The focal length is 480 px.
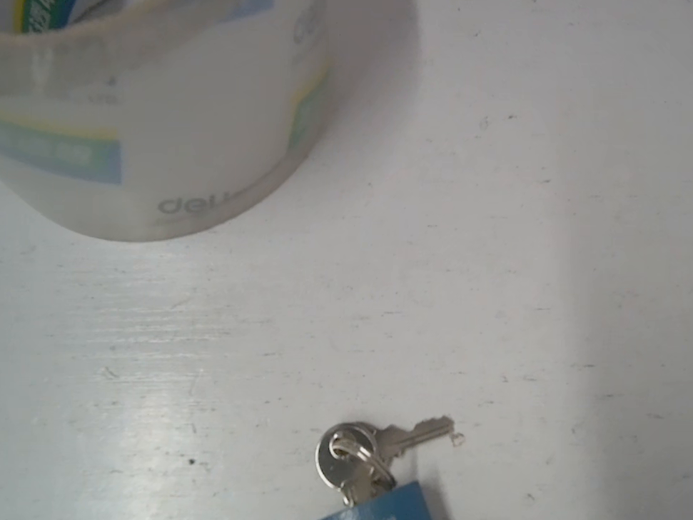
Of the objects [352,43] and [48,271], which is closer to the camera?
[48,271]

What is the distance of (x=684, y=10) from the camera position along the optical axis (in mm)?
161

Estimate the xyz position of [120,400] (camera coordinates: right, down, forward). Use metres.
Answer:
(-0.057, 0.034, 0.120)

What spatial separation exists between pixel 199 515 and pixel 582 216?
0.124 meters

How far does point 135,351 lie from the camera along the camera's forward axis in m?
0.125

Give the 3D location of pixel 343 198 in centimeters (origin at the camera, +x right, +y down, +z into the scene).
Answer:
(0.0, -1.5, 14.0)

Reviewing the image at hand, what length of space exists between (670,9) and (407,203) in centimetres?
10.8

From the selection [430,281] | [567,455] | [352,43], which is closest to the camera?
[567,455]

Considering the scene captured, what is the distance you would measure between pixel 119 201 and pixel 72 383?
0.046 meters

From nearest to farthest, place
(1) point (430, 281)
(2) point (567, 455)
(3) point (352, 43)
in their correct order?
(2) point (567, 455) → (1) point (430, 281) → (3) point (352, 43)

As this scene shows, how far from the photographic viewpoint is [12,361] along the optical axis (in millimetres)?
127

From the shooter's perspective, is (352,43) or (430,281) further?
(352,43)

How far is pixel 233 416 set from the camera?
4.55 inches

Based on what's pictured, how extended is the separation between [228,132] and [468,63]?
79 mm

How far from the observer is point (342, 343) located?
0.122 metres

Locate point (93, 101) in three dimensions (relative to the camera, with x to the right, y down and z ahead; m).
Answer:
(-0.051, -0.029, 0.108)

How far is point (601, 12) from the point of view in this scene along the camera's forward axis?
0.163m

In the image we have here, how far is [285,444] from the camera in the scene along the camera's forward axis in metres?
0.112

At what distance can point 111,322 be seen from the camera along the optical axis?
0.425 ft

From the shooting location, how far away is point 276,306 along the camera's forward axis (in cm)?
12.8

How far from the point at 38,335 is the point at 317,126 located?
0.310ft

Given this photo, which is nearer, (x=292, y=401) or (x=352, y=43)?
(x=292, y=401)

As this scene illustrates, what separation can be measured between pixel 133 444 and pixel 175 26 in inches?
3.46
